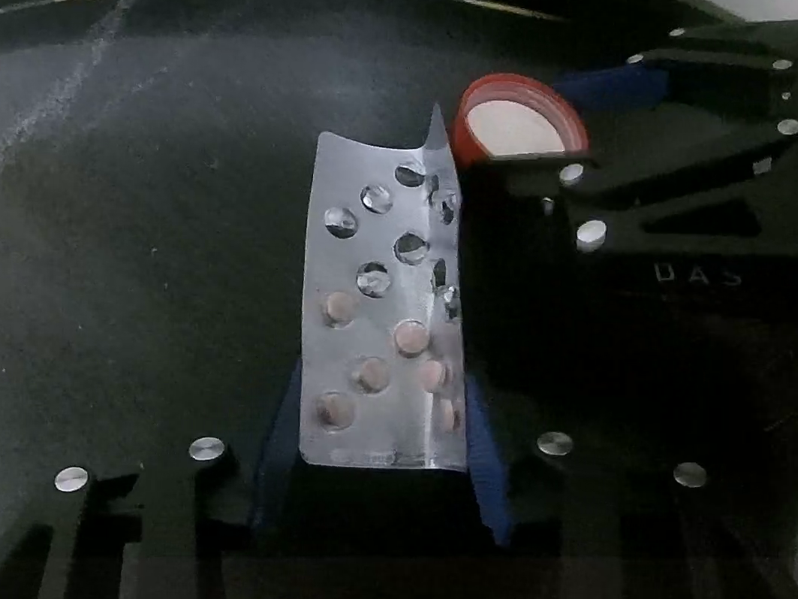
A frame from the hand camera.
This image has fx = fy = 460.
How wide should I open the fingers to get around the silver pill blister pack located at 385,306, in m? 0.045 m
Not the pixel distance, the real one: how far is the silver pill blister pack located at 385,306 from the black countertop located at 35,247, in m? 0.126 m
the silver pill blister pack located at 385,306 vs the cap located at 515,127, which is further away the cap
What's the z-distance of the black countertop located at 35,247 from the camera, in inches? 5.3 in
